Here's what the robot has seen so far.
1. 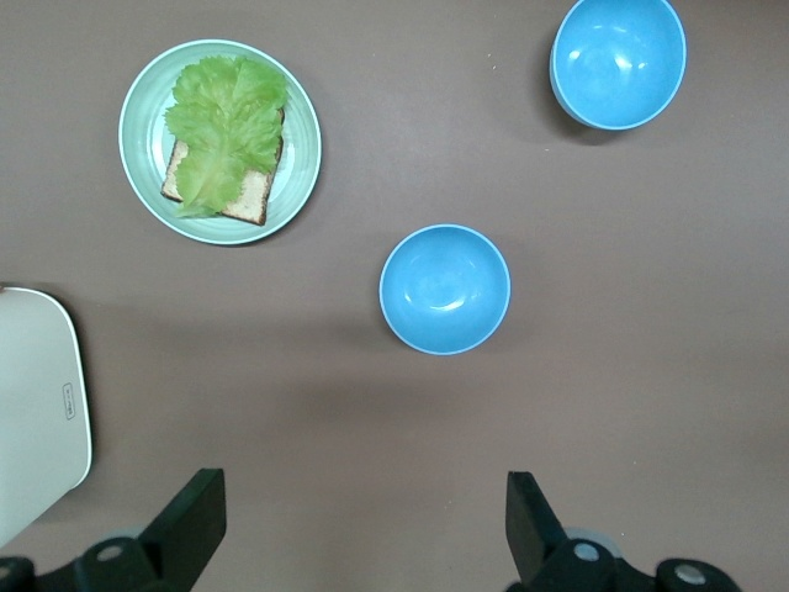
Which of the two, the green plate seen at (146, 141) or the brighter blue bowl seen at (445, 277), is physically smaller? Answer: The brighter blue bowl.
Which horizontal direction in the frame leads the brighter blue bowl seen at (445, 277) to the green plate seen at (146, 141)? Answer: Left.
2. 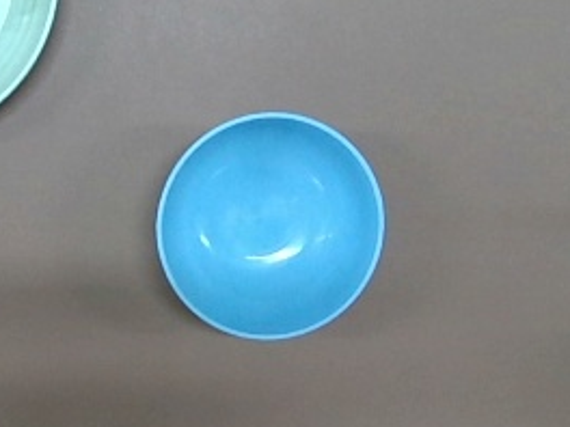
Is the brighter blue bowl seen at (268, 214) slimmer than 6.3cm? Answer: No.
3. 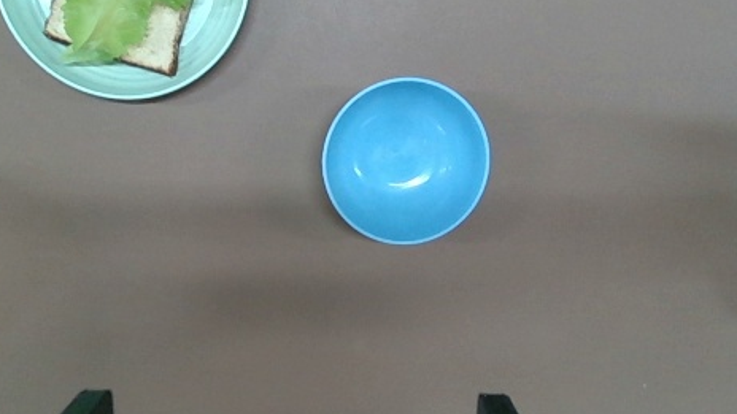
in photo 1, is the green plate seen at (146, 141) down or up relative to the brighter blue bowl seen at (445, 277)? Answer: Up.
